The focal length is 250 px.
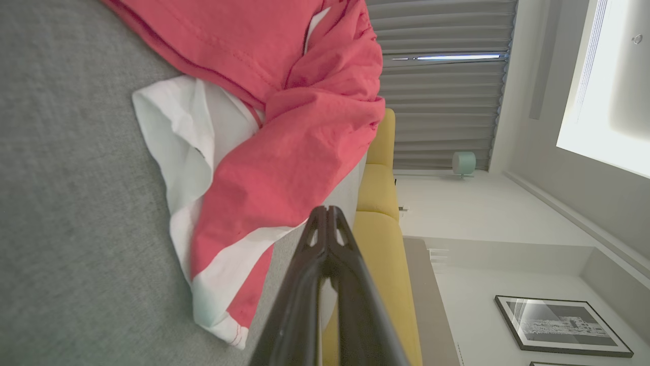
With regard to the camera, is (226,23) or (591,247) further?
(591,247)

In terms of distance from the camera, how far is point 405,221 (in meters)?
2.26

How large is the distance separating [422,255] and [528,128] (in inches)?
98.55

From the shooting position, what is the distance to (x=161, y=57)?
0.375 feet

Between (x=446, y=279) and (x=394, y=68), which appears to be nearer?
(x=446, y=279)

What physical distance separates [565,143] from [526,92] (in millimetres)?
977

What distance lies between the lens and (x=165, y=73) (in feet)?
0.38

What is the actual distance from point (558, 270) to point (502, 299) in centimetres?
67.0

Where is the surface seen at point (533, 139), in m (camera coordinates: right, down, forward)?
(2.495, -0.659, 2.872)

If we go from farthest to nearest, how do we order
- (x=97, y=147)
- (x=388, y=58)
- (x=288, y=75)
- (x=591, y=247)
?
(x=388, y=58) → (x=591, y=247) → (x=288, y=75) → (x=97, y=147)

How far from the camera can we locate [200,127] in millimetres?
121

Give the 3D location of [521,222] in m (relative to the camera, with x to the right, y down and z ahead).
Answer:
(1.737, 0.253, 2.142)

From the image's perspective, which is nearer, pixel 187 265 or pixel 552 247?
pixel 187 265

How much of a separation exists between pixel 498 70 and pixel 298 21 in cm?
389.8

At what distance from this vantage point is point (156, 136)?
10.9 cm

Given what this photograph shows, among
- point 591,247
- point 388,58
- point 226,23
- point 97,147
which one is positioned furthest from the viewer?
point 388,58

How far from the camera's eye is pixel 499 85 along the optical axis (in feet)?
10.13

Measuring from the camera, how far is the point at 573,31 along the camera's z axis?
2.27 metres

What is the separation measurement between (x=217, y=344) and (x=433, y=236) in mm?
2081

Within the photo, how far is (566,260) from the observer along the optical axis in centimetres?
184.2

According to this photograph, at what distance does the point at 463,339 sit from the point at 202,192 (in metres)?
1.82

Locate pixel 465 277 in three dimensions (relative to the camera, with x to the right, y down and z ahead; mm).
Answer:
(1111, 656, 1926)

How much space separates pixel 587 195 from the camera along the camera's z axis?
2.12m
